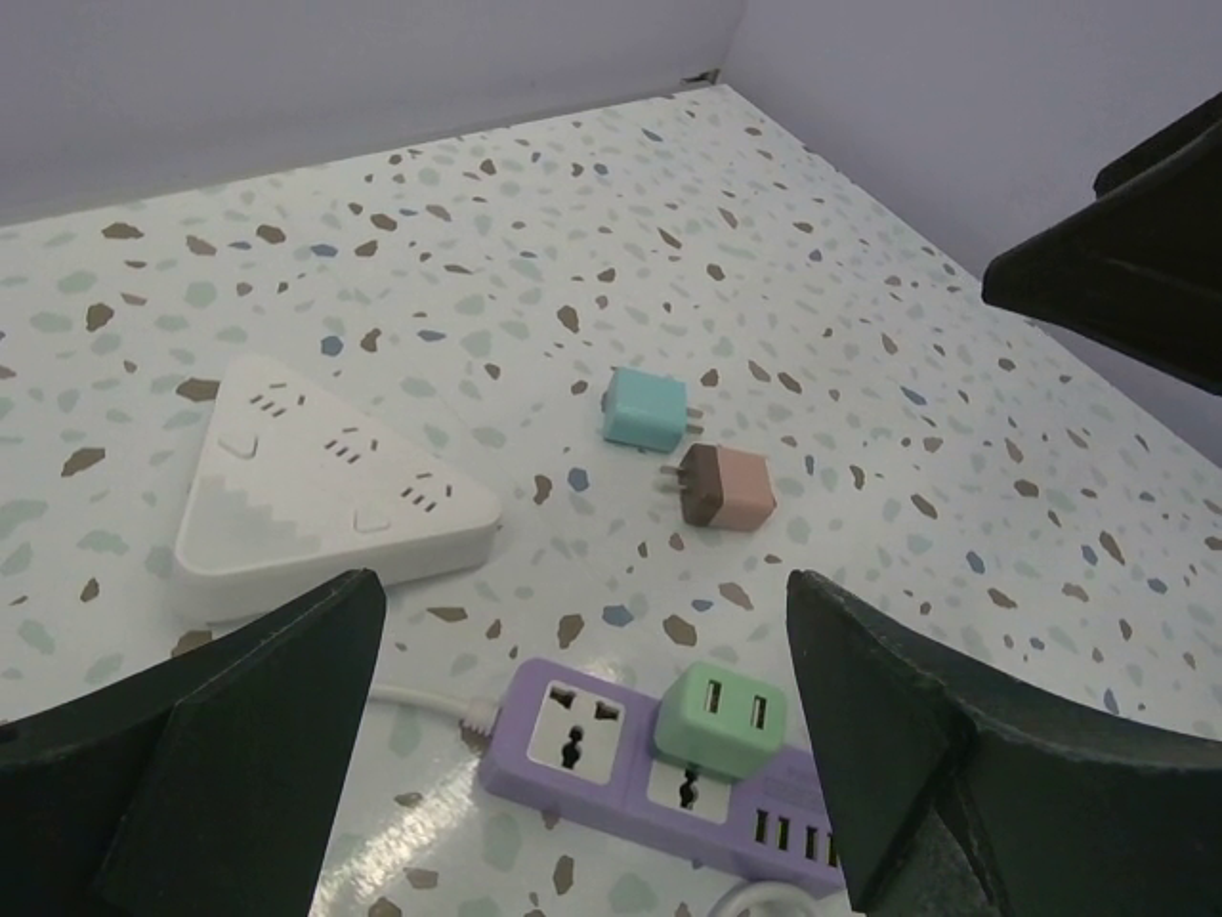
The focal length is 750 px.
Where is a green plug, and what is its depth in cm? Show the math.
Location: (720, 717)
Endpoints: (663, 703), (783, 743)
Size in the image = √((783 − 663)² + (743 − 703)²) = 126 px
Actual size ≈ 4.5 cm
Distance from the camera = focal length × actual size / size in the image = 750 × 4.5 / 126 = 26.8 cm
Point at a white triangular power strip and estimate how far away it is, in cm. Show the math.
Location: (325, 478)
Endpoints: (193, 480), (478, 563)
Size in the image = √((478 − 193)² + (563 − 480)²) = 297 px
Actual size ≈ 12.3 cm
Distance from the camera = focal length × actual size / size in the image = 750 × 12.3 / 297 = 31.1 cm
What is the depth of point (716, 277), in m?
0.56
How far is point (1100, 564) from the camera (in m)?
0.49
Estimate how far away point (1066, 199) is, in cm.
63.4
